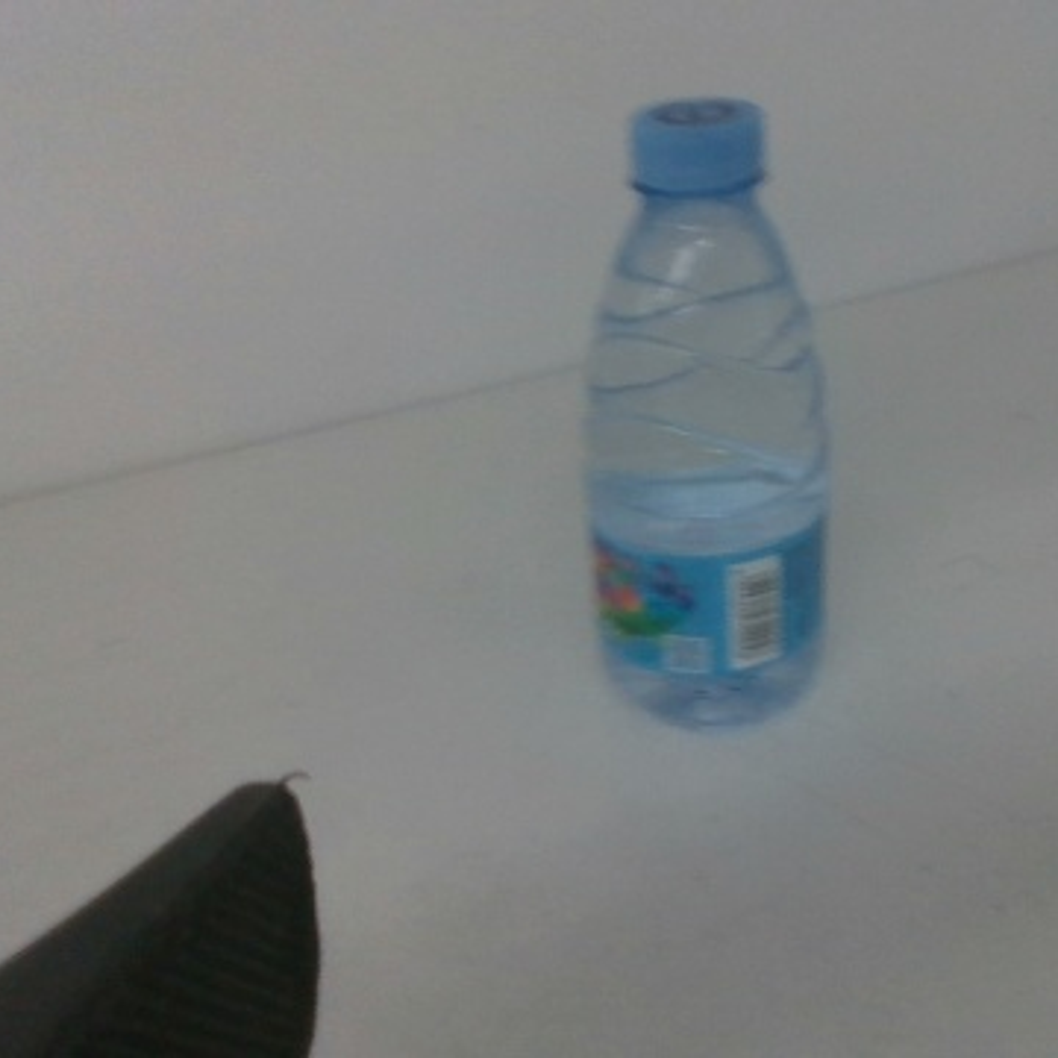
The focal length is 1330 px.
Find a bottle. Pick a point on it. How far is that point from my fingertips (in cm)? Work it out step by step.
Where the fingertips would meet: pixel (716, 875), depth ≈ 11.9 cm
Bottle: pixel (709, 442), depth ≈ 32.1 cm
Forward = object depth - fingertip depth = 32.1 - 11.9 = 20.2 cm
Right of the fingertips ≈ 0.5 cm
Down from the fingertips ≈ -5.2 cm
Total distance = √(forward² + right² + down²) = √(20.2² + 0.5² + (-5.2)²) = 20.9 cm
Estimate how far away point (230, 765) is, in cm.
37.8
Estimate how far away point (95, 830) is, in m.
0.36
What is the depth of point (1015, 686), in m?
0.39
